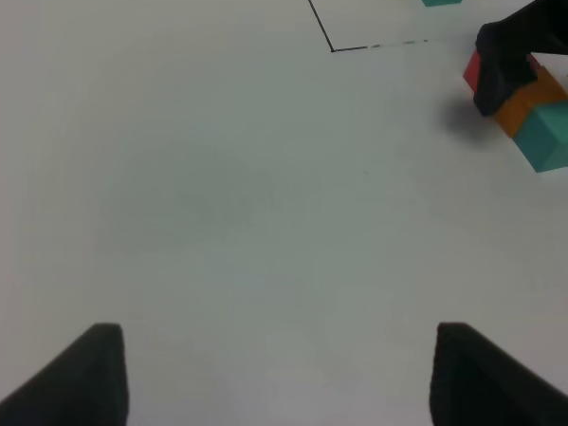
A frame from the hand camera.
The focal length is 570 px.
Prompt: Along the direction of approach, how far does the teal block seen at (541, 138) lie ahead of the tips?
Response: 0.322 metres.

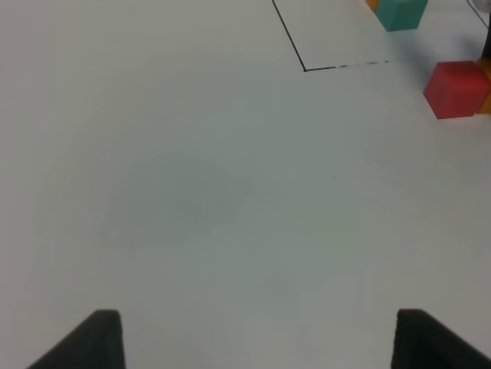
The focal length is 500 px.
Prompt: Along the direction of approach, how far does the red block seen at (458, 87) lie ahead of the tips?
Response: 0.370 metres.

